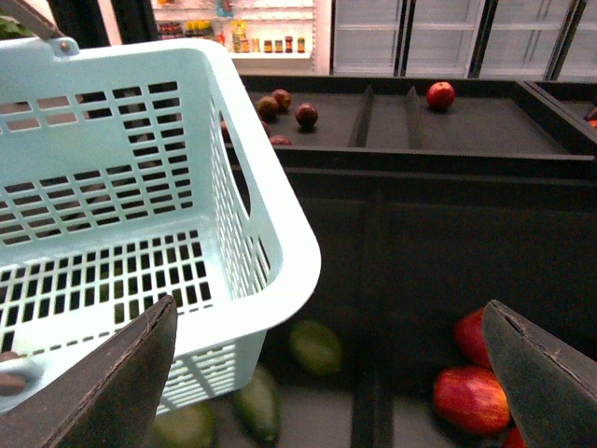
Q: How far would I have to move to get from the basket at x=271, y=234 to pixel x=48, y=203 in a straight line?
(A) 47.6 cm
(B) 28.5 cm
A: (B) 28.5 cm
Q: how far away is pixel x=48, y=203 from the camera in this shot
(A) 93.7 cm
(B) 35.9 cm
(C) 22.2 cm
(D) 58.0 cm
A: (B) 35.9 cm
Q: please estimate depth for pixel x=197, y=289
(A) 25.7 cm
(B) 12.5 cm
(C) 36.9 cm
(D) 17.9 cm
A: (C) 36.9 cm
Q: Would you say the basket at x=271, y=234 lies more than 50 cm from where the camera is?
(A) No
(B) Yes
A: (A) No
